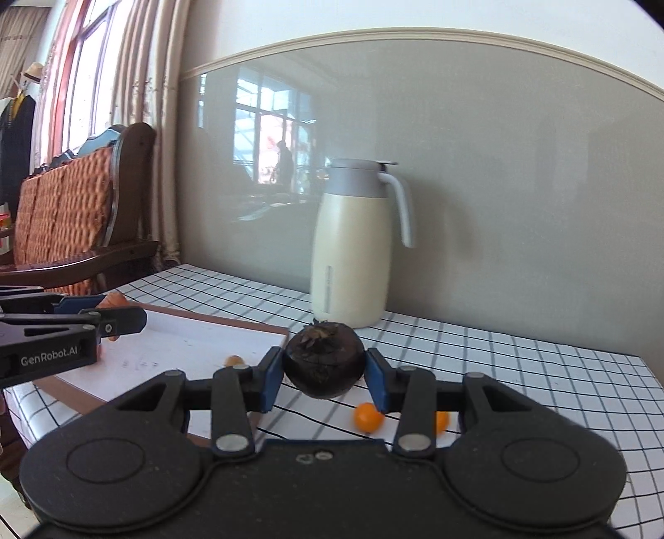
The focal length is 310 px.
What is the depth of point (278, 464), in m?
0.051
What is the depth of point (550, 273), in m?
0.467
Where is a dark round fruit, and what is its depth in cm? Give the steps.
Pixel: (323, 358)
Opposite edges: (301, 330), (349, 389)
Size in pixels = √((349 − 301)² + (389 − 330)²) = 76 px
Real size ≈ 3.5 cm
Distance = focal length × real size / size in pixels = 310 × 3.5 / 76 = 14.3 cm
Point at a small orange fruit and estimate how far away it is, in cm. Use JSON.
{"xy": [367, 418], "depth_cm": 29.2}
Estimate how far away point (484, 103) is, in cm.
44.0
